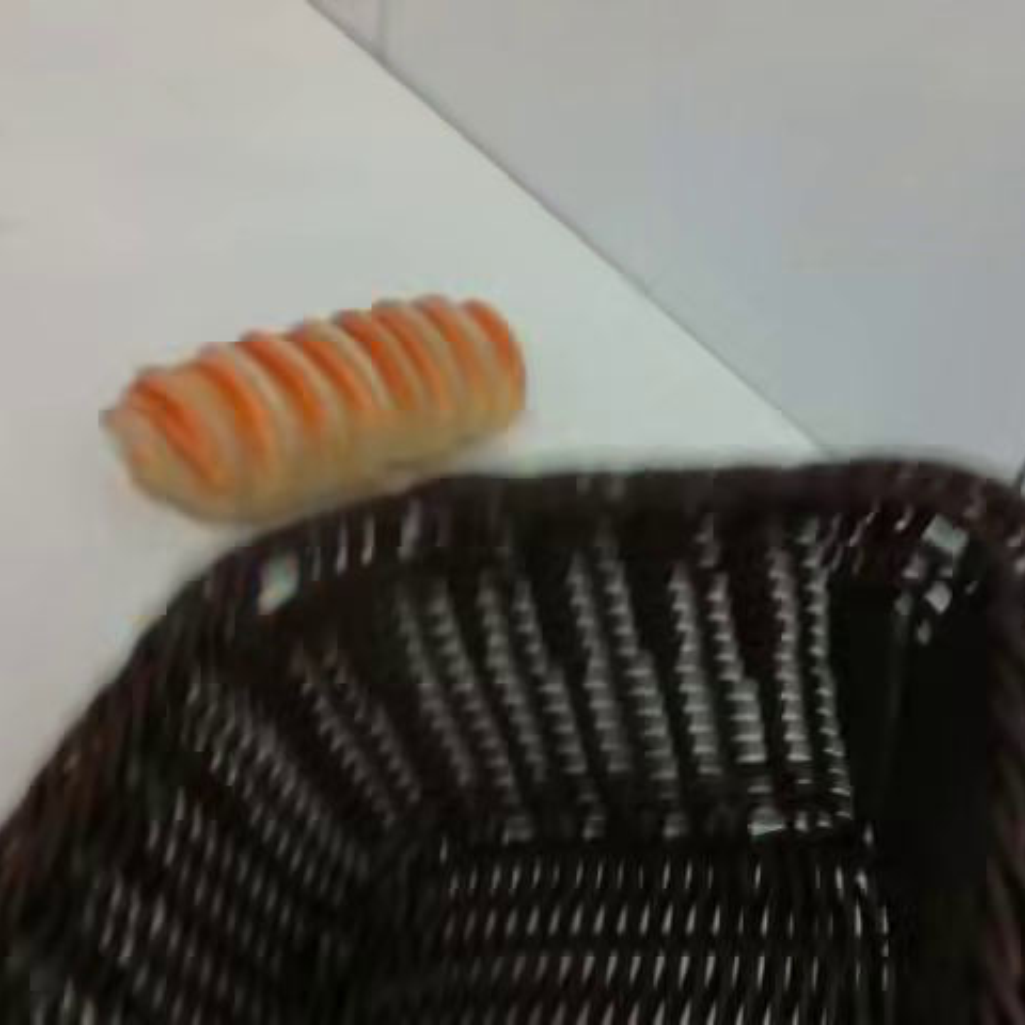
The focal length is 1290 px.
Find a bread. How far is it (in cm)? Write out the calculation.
Pixel: (314, 404)
Edge pixels: (126, 467), (522, 354)
Size in pixels = √((522 − 126)² + (467 − 354)²) = 412 px
Actual size ≈ 14.1 cm
Distance from the camera = focal length × actual size / size in pixels = 1290 × 14.1 / 412 = 44.1 cm
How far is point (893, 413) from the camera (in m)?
0.477
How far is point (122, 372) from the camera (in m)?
0.464
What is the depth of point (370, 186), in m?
0.577
